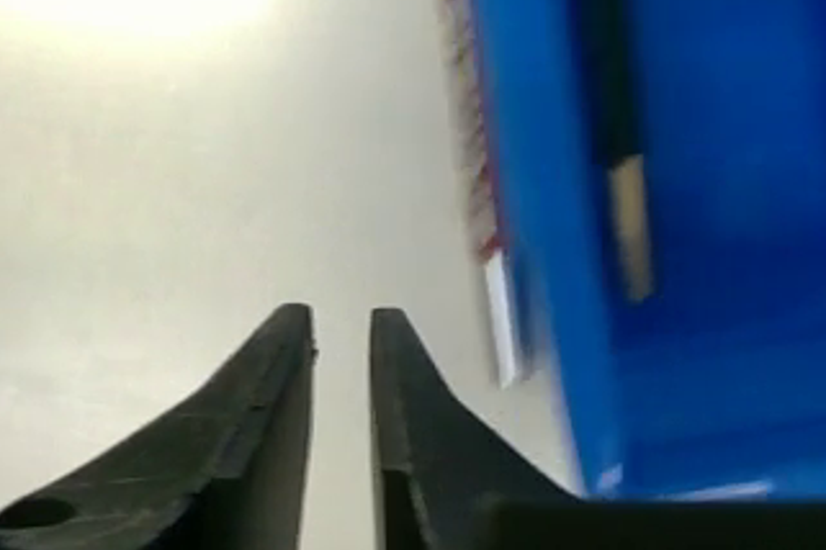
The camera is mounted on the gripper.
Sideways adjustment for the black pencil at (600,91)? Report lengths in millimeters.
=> 64 mm to the right
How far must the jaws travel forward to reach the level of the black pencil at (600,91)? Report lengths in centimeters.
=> 11.5 cm
